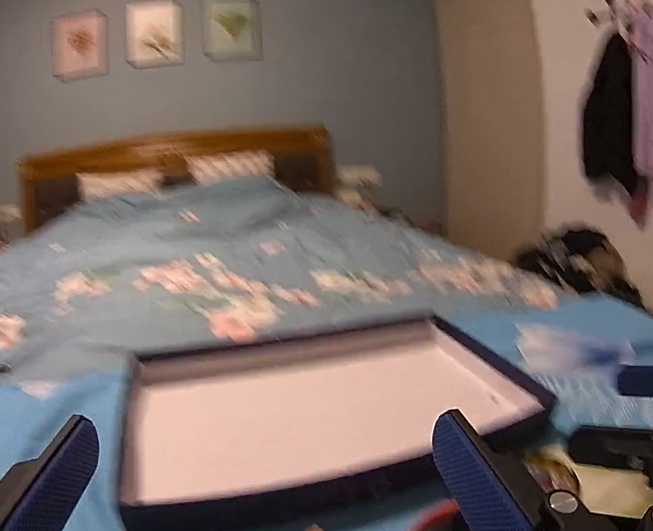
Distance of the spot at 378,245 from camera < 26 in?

No

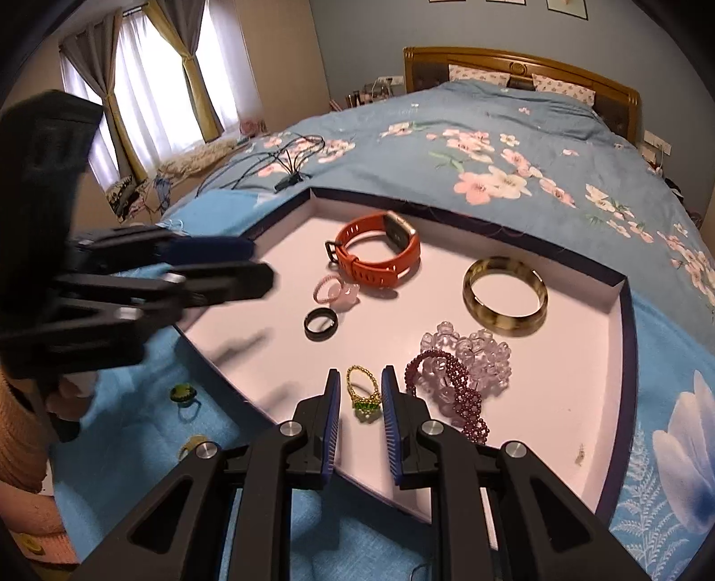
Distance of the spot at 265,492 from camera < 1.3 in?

No

